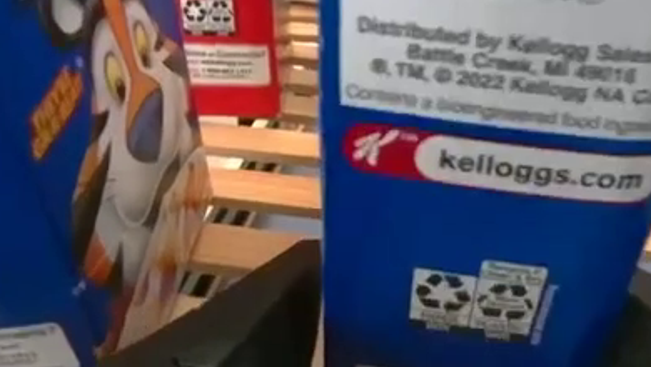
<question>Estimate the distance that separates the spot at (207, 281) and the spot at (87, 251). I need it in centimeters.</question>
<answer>5.9 centimeters</answer>
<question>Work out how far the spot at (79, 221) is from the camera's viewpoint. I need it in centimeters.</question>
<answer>8.9 centimeters</answer>
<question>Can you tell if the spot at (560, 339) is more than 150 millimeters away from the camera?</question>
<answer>no</answer>
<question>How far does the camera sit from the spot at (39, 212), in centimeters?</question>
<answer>8.0 centimeters</answer>
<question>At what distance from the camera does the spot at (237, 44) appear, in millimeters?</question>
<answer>186 millimeters</answer>
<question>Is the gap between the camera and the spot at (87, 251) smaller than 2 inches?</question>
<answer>no</answer>
